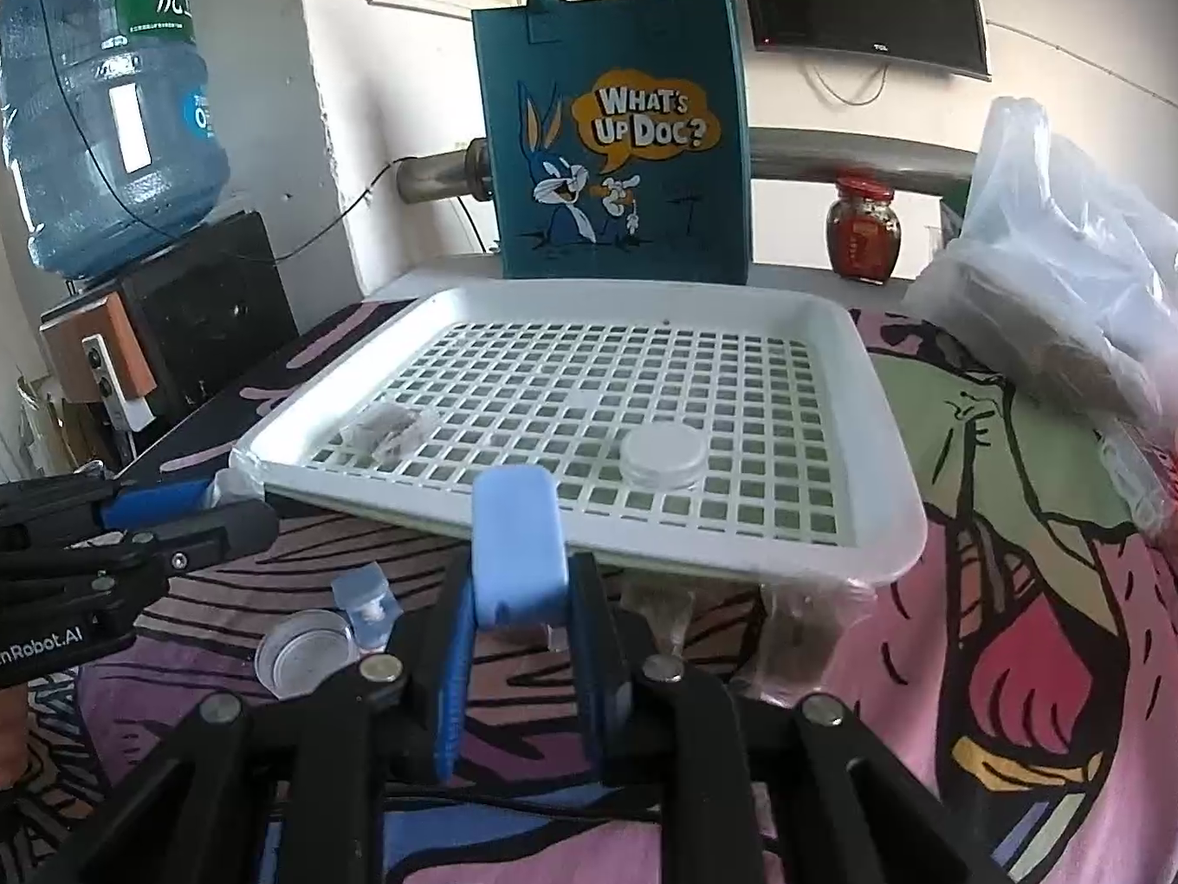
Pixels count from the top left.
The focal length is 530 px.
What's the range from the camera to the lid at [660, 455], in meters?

Around 0.22 meters.

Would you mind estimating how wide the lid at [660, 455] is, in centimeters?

Close to 4 centimeters.

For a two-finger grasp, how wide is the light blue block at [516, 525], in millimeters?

The light blue block at [516, 525]: about 20 millimeters.

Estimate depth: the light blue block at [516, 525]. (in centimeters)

The camera is 12 centimeters from the light blue block at [516, 525].

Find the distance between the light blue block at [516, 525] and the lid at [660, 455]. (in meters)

Approximately 0.12 meters.

